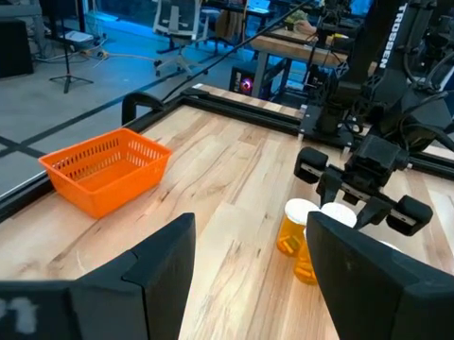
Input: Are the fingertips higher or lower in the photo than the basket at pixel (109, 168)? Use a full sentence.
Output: The fingertips are lower in the photo.
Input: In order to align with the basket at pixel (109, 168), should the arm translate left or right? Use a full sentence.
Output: Measured against the claw, the basket at pixel (109, 168) lies left.
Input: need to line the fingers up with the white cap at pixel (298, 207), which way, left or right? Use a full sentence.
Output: Aligning the TCP with the white cap at pixel (298, 207) requires a shift to the right.
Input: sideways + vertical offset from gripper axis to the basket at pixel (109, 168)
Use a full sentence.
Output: The in-plane displacement from the gripper axis to the basket at pixel (109, 168) amounts to 20.1 cm left and 10.6 cm down.
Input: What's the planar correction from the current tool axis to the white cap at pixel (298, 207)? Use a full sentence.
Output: Aligning the claw with the white cap at pixel (298, 207) in gripper coordinates takes 7.9 cm right and 11.5 cm down.
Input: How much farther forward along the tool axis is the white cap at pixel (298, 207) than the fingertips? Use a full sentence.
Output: The approach depth from the fingertips to the white cap at pixel (298, 207) is about 24.8 cm.
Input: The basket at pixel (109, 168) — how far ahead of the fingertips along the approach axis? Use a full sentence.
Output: Depth-wise, along the approach, the basket at pixel (109, 168) lies in front of the fingers by 36.9 cm.
